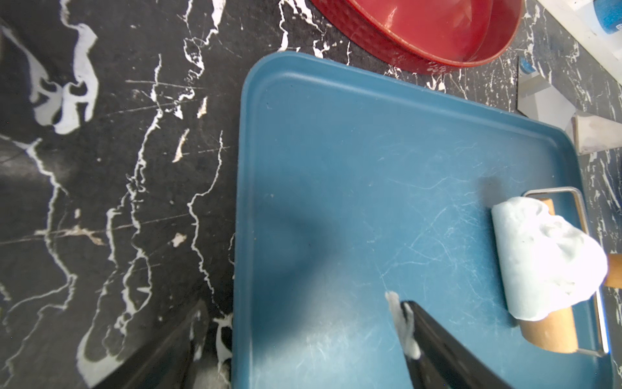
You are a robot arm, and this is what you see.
The left/right displacement of the wooden roller seen at (551, 333) relative to the tool tip is 18.6 centimeters right.
With respect to the gripper tips, the lateral displacement of the blue tray seen at (379, 165) is 5.4 centimeters right.
In image space, the end effector points at the wooden roller seen at (551, 333) after moving down.
To be aimed dead at the blue tray seen at (379, 165), I should move in my camera view up.
